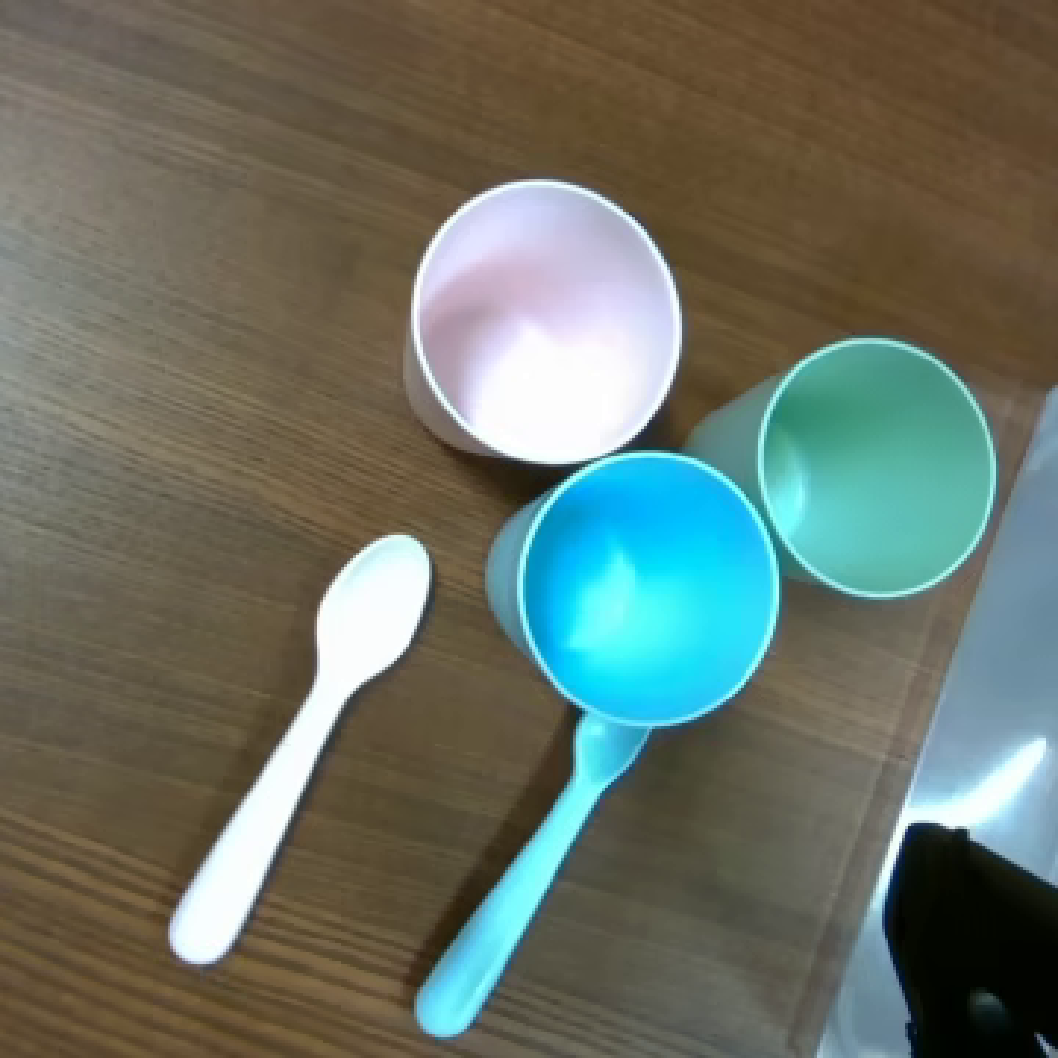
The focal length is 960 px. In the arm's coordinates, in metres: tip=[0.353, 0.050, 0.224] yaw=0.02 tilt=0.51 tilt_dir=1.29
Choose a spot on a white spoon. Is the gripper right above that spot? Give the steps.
White spoon: pixel (371, 606)
Going straight down, the gripper lands at: (319, 652)
Offset right in the picture ≈ 0.017 m
Offset up in the picture ≈ 0.016 m
Picture right, in the arm's axes = (cos(yaw), sin(yaw)) = (cos(0.02), sin(0.02)) = (1.000, 0.020)
Picture up, in the arm's axes = (-sin(yaw), cos(yaw)) = (-0.020, 1.000)
Move = offset right × picture right + offset up × picture up = 0.017 × (1.000, 0.020) + 0.016 × (-0.020, 1.000) = (0.017, 0.016) m
New position = tip + move = (0.353, 0.050) + (0.017, 0.016) = (0.370, 0.066) m
Length of the move = √(0.017² + 0.016²) = 0.023 m
Lined up (within 0.02 m)? 0.023 ≥ 0.02, so no
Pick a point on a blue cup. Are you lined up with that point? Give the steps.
Blue cup: pixel (633, 574)
Going straight down, the gripper lands at: (319, 652)
Offset right in the picture ≈ 0.109 m
Offset up in the picture ≈ 0.028 m
Picture right, in the arm's axes = (cos(yaw), sin(yaw)) = (cos(0.02), sin(0.02)) = (1.000, 0.020)
Picture up, in the arm's axes = (-sin(yaw), cos(yaw)) = (-0.020, 1.000)
Move = offset right × picture right + offset up × picture up = 0.109 × (1.000, 0.020) + 0.028 × (-0.020, 1.000) = (0.108, 0.030) m
New position = tip + move = (0.353, 0.050) + (0.108, 0.030) = (0.461, 0.080) m
Length of the move = √(0.108² + 0.030²) = 0.112 m
Lined up (within 0.02 m)? 0.112 ≥ 0.02, so no
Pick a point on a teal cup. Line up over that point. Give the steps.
Teal cup: pixel (856, 451)
Going straight down, the gripper lands at: (319, 652)
Offset right in the picture ≈ 0.185 m
Offset up in the picture ≈ 0.072 m
Picture right, in the arm's axes = (cos(yaw), sin(yaw)) = (cos(0.02), sin(0.02)) = (1.000, 0.020)
Picture up, in the arm's axes = (-sin(yaw), cos(yaw)) = (-0.020, 1.000)
Move = offset right × picture right + offset up × picture up = 0.185 × (1.000, 0.020) + 0.072 × (-0.020, 1.000) = (0.184, 0.076) m
New position = tip + move = (0.353, 0.050) + (0.184, 0.076) = (0.537, 0.126) m
Length of the move = √(0.184² + 0.076²) = 0.199 m
Already lined up (within 0.02 m)? 0.199 ≥ 0.02, so no
